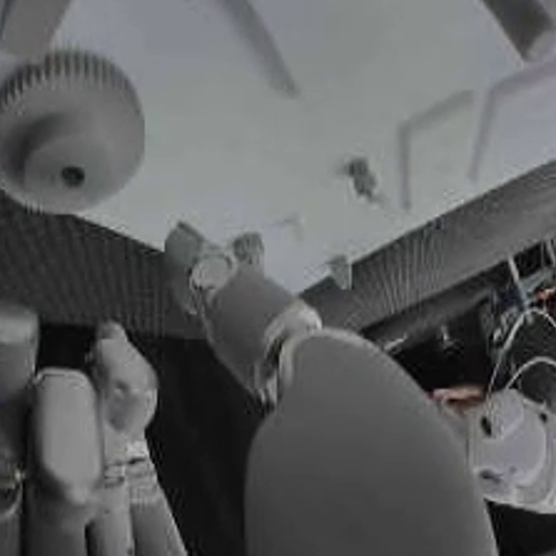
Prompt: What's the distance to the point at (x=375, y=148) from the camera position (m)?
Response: 0.210 m.

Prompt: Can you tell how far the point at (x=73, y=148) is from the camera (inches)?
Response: It's roughly 3.8 in from the lens.

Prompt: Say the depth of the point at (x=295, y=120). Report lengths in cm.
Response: It's about 16.8 cm away.

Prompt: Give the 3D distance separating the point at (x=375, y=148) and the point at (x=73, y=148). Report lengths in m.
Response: roughly 0.171 m

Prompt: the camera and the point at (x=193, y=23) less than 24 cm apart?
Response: yes

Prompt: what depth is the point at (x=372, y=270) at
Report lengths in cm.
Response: Roughly 44.4 cm from the viewpoint.

